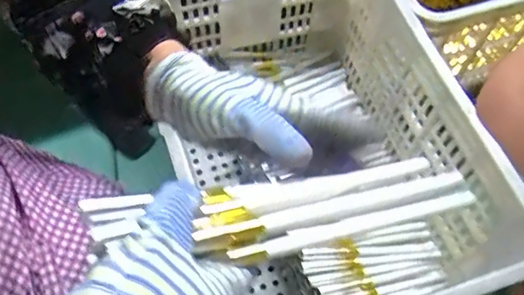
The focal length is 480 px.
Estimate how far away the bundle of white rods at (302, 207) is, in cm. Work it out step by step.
Endpoints: (93, 239), (473, 194)
Real size ~ 23.1 cm
Size in the image = sqrt((473 - 93)**2 + (239 - 194)**2) = 383 px
Depth = focal length * real size / size in the image = 480 * 23.1 / 383 = 29.0 cm
